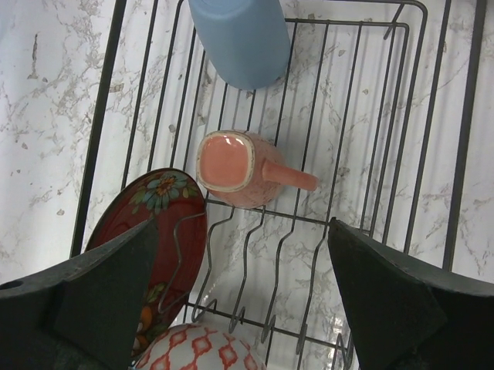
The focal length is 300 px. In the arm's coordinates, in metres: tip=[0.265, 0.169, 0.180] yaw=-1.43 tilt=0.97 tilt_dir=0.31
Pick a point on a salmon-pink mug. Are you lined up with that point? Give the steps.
Salmon-pink mug: at (242, 169)
Going straight down, the gripper lands at: (280, 218)
Gap right in the image ≈ -0.013 m
Gap up in the image ≈ 0.036 m
Image right, in the arm's axes = (cos(yaw), sin(yaw)) = (cos(-1.43), sin(-1.43)) = (0.140, -0.990)
Image up, in the arm's axes = (-sin(yaw), cos(yaw)) = (0.990, 0.140)
Move = gap right × image right + gap up × image up = -0.013 × (0.140, -0.990) + 0.036 × (0.990, 0.140) = (0.034, 0.018) m
Goal = tip + move = (0.265, 0.169) + (0.034, 0.018) = (0.299, 0.187) m
Length of the move = √(0.034² + 0.018²) = 0.038 m
Lined up (within 0.02 m)? 0.038 ≥ 0.02, so no
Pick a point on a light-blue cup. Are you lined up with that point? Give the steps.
Light-blue cup: at (242, 34)
Going straight down, the gripper lands at: (280, 218)
Gap right in the image ≈ -0.011 m
Gap up in the image ≈ 0.133 m
Image right, in the arm's axes = (cos(yaw), sin(yaw)) = (cos(-1.43), sin(-1.43)) = (0.140, -0.990)
Image up, in the arm's axes = (-sin(yaw), cos(yaw)) = (0.990, 0.140)
Move = gap right × image right + gap up × image up = -0.011 × (0.140, -0.990) + 0.133 × (0.990, 0.140) = (0.130, 0.030) m
Goal = tip + move = (0.265, 0.169) + (0.130, 0.030) = (0.395, 0.199) m
Length of the move = √(0.130² + 0.030²) = 0.133 m
Lined up (within 0.02 m)? 0.133 ≥ 0.02, so no
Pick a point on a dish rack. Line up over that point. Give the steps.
Dish rack: at (336, 42)
Going straight down, the gripper lands at: (280, 218)
Gap right in the image ≈ 0.060 m
Gap up in the image ≈ 0.178 m
Image right, in the arm's axes = (cos(yaw), sin(yaw)) = (cos(-1.43), sin(-1.43)) = (0.140, -0.990)
Image up, in the arm's axes = (-sin(yaw), cos(yaw)) = (0.990, 0.140)
Move = gap right × image right + gap up × image up = 0.060 × (0.140, -0.990) + 0.178 × (0.990, 0.140) = (0.185, -0.034) m
Goal = tip + move = (0.265, 0.169) + (0.185, -0.034) = (0.450, 0.135) m
Length of the move = √(0.185² + (-0.034)²) = 0.188 m
Lined up to begin with (within 0.02 m)? 0.188 ≥ 0.02, so no
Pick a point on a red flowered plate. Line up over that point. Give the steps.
Red flowered plate: at (165, 194)
Going straight down, the gripper lands at: (280, 218)
Gap right in the image ≈ -0.093 m
Gap up in the image ≈ 0.023 m
Image right, in the arm's axes = (cos(yaw), sin(yaw)) = (cos(-1.43), sin(-1.43)) = (0.140, -0.990)
Image up, in the arm's axes = (-sin(yaw), cos(yaw)) = (0.990, 0.140)
Move = gap right × image right + gap up × image up = -0.093 × (0.140, -0.990) + 0.023 × (0.990, 0.140) = (0.010, 0.095) m
Goal = tip + move = (0.265, 0.169) + (0.010, 0.095) = (0.275, 0.264) m
Length of the move = √(0.010² + 0.095²) = 0.096 m
Lined up to begin with (within 0.02 m)? 0.096 ≥ 0.02, so no
